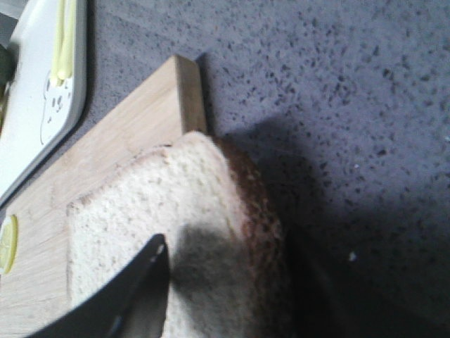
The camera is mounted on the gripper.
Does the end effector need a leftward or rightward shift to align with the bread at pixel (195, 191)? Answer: left
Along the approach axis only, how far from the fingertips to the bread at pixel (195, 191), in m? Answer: 0.015
